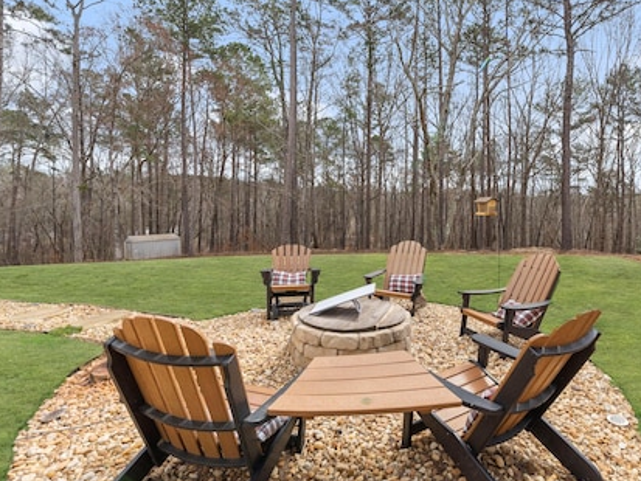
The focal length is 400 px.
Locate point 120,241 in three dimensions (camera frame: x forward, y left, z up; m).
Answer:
(16.68, 7.30, 0.08)

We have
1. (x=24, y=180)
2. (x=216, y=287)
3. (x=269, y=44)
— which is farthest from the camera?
(x=24, y=180)

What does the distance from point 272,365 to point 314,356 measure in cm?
53

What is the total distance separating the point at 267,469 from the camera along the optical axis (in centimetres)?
177

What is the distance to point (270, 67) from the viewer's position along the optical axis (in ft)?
47.8

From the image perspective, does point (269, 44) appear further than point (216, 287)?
Yes

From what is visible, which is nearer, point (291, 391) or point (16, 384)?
point (291, 391)

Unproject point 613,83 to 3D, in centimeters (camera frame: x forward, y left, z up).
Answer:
(1205, -1012, 544)

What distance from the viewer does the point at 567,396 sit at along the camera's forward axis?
2698mm

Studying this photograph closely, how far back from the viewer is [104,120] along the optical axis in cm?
1424

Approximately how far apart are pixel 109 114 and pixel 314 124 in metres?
6.85

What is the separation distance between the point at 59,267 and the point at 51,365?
18.7ft

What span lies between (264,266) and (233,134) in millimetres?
10417

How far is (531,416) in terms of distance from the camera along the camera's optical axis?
1839mm

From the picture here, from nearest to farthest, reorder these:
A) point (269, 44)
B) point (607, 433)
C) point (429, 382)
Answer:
point (429, 382) < point (607, 433) < point (269, 44)

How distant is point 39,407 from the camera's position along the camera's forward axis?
2922mm

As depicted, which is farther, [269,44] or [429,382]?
[269,44]

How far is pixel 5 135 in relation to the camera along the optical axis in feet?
46.7

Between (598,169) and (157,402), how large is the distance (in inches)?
696

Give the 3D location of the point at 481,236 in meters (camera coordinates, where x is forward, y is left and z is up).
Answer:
(14.68, -6.24, 0.16)

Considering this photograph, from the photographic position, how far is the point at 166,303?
5.92 meters

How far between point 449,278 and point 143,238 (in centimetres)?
1000

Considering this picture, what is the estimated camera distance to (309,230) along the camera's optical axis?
1579 cm
